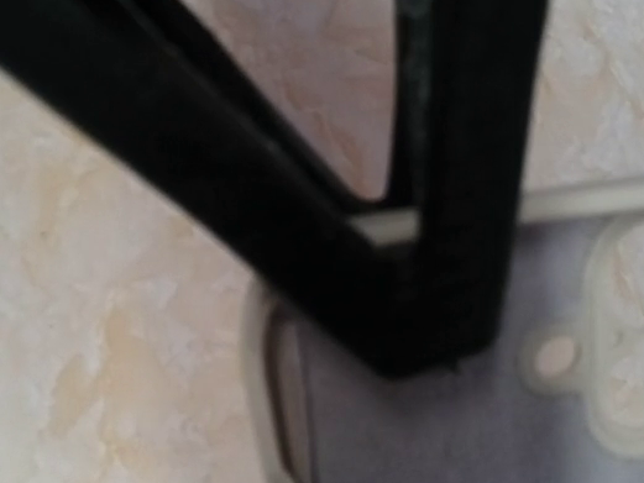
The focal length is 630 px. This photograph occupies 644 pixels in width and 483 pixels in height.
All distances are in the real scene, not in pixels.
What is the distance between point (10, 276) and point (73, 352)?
35 mm

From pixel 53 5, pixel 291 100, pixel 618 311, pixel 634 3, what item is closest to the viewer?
pixel 53 5

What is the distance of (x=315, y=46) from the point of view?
27.1cm

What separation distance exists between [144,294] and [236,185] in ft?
0.565

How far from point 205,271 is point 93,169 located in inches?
2.22

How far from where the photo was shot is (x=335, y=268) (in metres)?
0.067

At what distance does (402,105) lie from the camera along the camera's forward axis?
8.1 cm

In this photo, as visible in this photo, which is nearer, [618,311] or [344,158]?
[344,158]

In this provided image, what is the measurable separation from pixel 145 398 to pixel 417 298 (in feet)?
0.555

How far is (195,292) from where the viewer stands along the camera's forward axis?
22.9 cm

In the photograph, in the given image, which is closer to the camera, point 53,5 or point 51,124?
point 53,5

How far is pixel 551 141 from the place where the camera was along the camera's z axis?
312mm

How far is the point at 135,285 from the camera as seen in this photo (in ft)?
0.725

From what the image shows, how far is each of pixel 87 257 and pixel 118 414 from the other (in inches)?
2.23

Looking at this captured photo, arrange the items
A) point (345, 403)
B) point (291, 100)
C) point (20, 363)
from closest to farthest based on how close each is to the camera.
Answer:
point (345, 403) < point (20, 363) < point (291, 100)

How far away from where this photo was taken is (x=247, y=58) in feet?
0.844

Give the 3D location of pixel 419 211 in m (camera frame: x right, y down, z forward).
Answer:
(0.010, -0.003, 0.065)

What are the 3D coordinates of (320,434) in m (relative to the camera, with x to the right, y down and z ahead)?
(0.000, 0.028, 0.090)

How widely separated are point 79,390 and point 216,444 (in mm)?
52

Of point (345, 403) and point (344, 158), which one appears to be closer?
point (345, 403)

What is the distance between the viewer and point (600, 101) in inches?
13.15

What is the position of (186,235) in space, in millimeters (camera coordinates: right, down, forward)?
(-51, -2, 232)

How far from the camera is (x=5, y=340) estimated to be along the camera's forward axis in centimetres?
20.0
